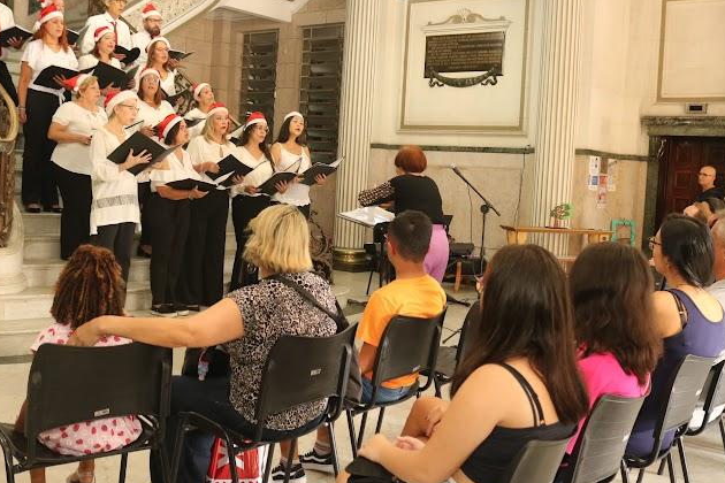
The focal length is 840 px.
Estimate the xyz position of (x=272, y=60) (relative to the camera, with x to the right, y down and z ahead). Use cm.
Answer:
(-131, -263, 1211)

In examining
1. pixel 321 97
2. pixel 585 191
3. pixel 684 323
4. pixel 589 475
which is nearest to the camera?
pixel 589 475

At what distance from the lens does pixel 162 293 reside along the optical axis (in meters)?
5.99

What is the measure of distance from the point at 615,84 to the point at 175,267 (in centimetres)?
602

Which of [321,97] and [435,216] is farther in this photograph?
[321,97]

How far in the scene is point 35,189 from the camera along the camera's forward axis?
20.8 feet

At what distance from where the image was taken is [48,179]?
21.1 ft

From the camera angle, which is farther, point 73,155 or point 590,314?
point 73,155

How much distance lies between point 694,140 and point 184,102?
19.3 feet

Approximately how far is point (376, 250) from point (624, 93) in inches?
145

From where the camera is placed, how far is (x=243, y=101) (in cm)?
1250

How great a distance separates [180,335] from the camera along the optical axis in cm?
245

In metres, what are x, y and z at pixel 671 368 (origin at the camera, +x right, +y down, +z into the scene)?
(1.05, 0.43, 2.93)

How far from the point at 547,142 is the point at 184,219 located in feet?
15.7

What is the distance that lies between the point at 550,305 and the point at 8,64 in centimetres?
765

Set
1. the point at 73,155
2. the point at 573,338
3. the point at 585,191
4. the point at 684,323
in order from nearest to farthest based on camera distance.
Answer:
the point at 573,338 < the point at 684,323 < the point at 73,155 < the point at 585,191

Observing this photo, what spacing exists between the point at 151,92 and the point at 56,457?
14.5 ft

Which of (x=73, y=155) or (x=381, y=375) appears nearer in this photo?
(x=381, y=375)

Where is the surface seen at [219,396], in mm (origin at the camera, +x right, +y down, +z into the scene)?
(-491, 530, 2887)

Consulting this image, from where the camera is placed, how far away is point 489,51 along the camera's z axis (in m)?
9.96

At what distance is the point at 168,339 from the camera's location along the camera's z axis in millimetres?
2457

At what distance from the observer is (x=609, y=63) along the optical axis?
966 cm

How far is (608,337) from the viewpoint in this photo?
2.39 metres
